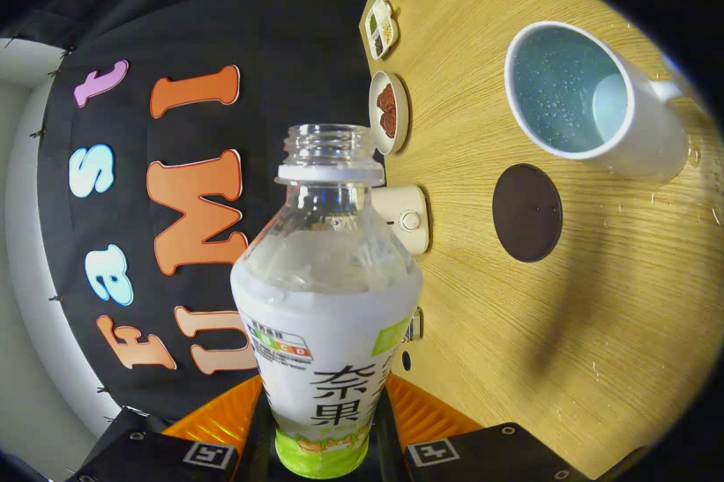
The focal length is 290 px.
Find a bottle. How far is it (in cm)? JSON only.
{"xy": [325, 295], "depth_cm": 7.2}
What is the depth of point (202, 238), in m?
0.710
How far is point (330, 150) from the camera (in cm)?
7.7
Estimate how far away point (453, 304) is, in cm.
34.9
